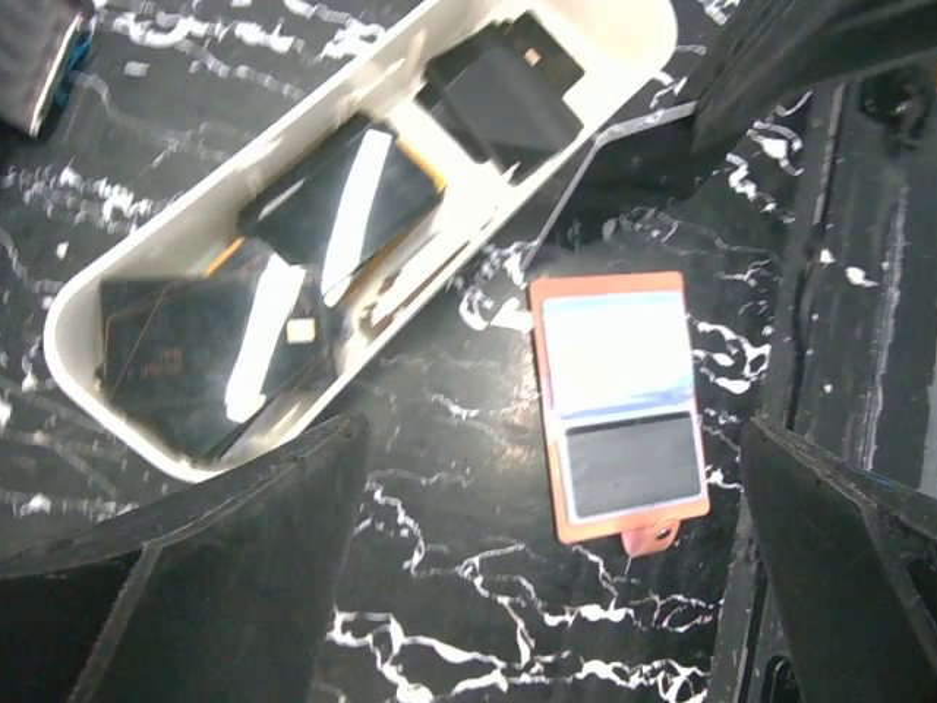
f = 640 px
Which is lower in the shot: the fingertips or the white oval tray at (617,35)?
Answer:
The fingertips.
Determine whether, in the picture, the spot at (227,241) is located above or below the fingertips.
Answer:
Above.
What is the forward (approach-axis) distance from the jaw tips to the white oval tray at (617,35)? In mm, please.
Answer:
319 mm.
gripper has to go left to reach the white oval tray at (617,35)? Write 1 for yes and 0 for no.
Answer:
0
